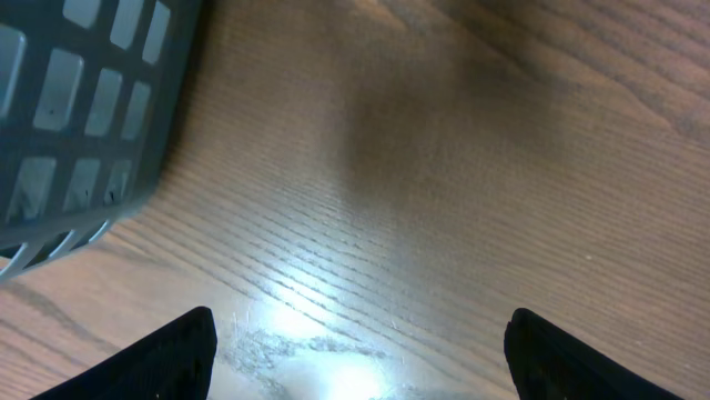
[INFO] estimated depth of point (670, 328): 8.2 in
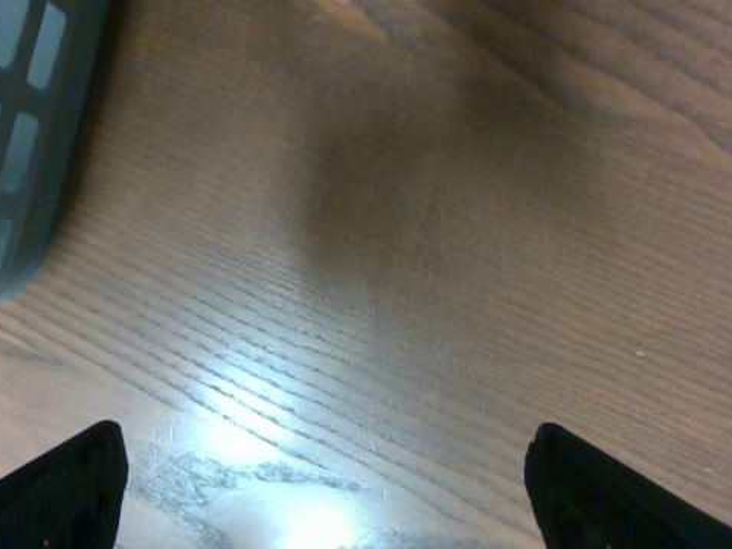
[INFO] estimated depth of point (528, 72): 8.3 in
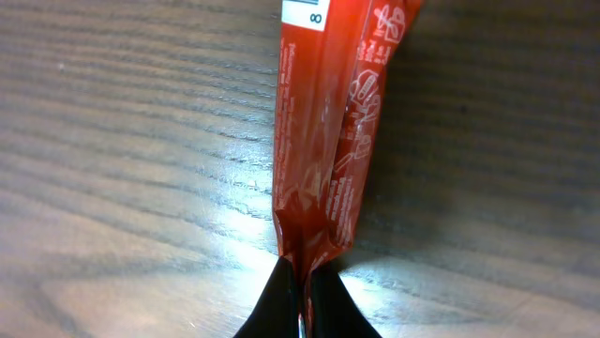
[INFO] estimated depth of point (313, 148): 3.2 in
